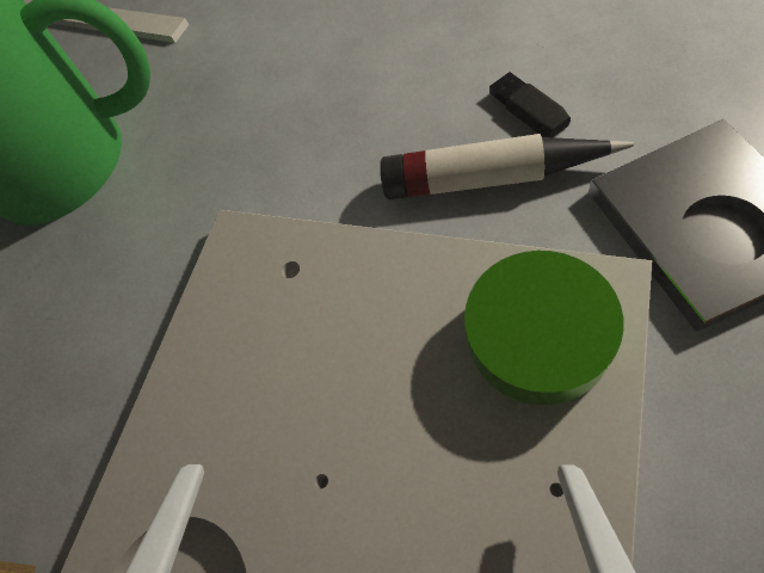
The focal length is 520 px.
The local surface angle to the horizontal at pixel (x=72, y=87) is 85 deg.
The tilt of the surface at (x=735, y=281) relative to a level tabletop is 0 deg.
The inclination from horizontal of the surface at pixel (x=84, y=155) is 83 deg.
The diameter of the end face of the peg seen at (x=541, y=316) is 4.7 cm.
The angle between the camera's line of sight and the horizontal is 62 deg.
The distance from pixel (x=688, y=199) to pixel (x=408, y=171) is 10.2 cm.
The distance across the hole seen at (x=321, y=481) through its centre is 0.5 cm.
